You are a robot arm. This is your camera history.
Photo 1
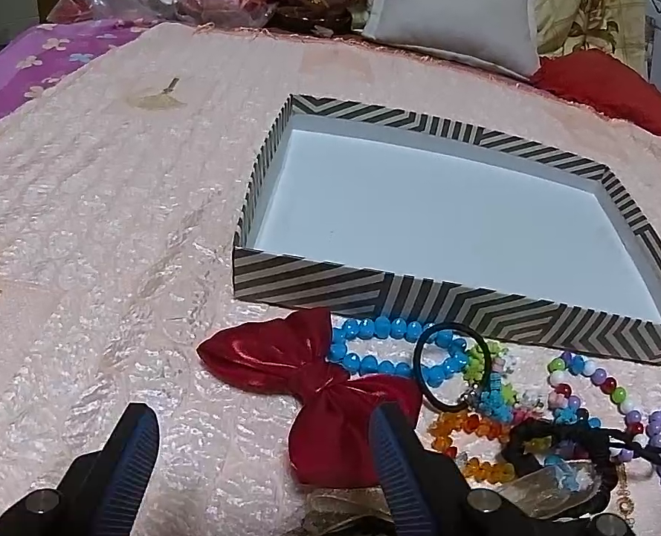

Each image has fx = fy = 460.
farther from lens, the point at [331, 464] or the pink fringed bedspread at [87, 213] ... the pink fringed bedspread at [87, 213]
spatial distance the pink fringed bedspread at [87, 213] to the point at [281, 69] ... 0.37 metres
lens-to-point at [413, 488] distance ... 0.08 metres
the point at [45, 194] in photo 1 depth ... 0.30 metres
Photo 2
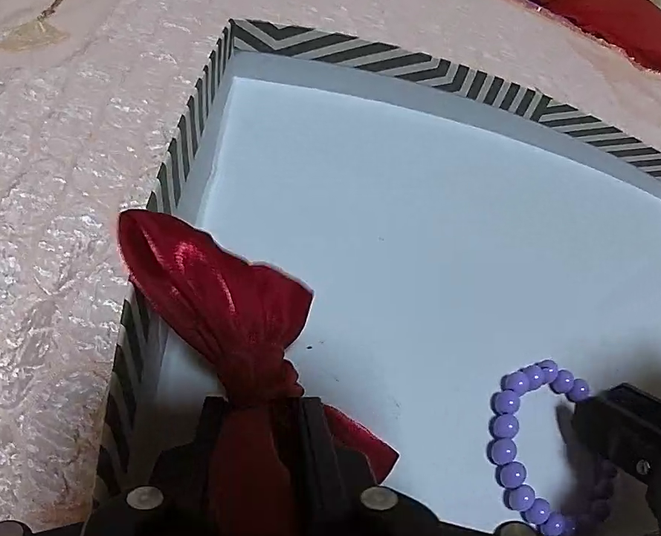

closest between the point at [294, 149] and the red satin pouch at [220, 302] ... the red satin pouch at [220, 302]
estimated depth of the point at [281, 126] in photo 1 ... 0.36 metres
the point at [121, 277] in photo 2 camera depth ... 0.15 metres
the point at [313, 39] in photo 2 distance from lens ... 0.21 metres
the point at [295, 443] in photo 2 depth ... 0.10 metres
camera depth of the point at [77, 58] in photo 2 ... 0.22 metres
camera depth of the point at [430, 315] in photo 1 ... 0.24 metres
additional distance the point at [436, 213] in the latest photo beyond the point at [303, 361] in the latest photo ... 0.05 metres
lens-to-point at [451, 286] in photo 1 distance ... 0.23 metres
